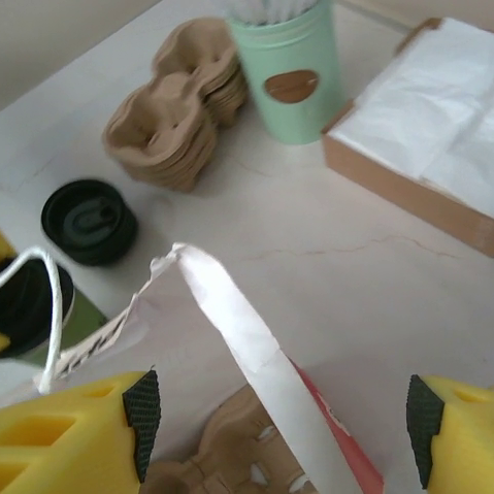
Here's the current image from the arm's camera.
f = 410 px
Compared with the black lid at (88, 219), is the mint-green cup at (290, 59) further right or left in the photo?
Right.
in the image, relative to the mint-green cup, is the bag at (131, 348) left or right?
Left.
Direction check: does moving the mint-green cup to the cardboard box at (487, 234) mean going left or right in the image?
Right.
